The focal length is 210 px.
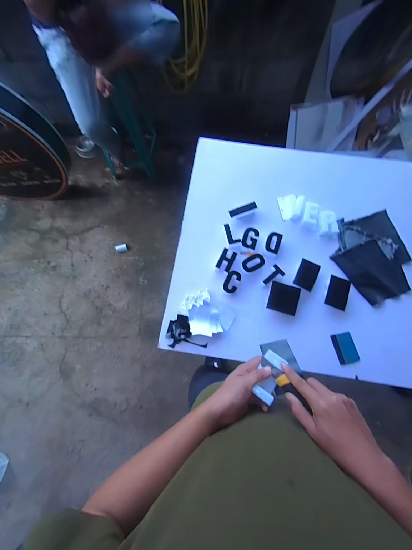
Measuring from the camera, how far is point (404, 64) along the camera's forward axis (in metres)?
1.326

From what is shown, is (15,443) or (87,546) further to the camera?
(15,443)

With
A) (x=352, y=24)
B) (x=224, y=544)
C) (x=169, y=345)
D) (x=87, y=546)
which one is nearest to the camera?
(x=224, y=544)

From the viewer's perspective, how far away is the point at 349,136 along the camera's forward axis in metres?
1.657

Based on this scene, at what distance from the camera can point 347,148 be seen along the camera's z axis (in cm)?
171.2

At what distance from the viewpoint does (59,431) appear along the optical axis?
126.9 cm

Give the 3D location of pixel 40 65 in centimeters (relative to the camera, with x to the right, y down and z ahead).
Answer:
(-109.9, -138.8, 141.8)

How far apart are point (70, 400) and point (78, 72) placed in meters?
1.780

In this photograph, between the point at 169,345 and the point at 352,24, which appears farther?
the point at 352,24

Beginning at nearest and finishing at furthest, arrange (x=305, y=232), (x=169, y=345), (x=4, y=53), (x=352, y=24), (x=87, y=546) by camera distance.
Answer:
(x=87, y=546), (x=169, y=345), (x=305, y=232), (x=352, y=24), (x=4, y=53)

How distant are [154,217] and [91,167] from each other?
734 mm

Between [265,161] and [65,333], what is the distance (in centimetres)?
158.5

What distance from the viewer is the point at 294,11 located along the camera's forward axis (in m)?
1.149

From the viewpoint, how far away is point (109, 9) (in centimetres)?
92.2

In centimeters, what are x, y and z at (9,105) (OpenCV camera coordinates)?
(-103.3, -88.9, 112.3)

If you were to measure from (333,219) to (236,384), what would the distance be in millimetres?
727

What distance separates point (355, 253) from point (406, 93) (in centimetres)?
155.6

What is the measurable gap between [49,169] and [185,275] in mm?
1345

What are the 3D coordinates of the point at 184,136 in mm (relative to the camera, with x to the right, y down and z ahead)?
(-169, -1083, 1667)

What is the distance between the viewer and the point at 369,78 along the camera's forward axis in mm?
1407

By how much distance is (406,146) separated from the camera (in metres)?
0.994

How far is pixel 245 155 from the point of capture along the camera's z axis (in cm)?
100.1

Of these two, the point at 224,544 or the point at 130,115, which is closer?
the point at 224,544
